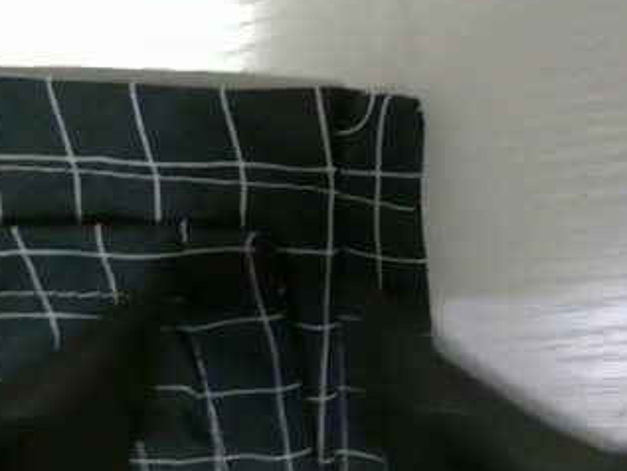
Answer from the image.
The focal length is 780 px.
> How far from the camera would you say the point at (400, 129) is, in mm? Answer in a sentence.
The depth is 140 millimeters.
> What's the camera's distance to the point at (358, 12), in mm? Tell me briefly.
Looks like 135 millimeters.
> Estimate, in the real 3D scene, the distance from the point at (358, 12) to the point at (400, 129). Measure in mm. Tell me briefly.
Roughly 22 millimeters in a straight line.
> What is the Euclidean distance between the point at (398, 414) and the point at (457, 313), in mm? Tell me briefly.
56 millimeters or so.
> Between the point at (422, 105) and the point at (222, 68), what's the distance, in mm? Tell me briefly.
Somewhere around 37 millimeters.
> Compared with the point at (222, 68), is the point at (398, 414) farther from the camera?
no
> Which is closer to the camera if you compare the point at (422, 105) and the point at (453, 376)? Answer in a sentence.
The point at (453, 376) is the nearer one.
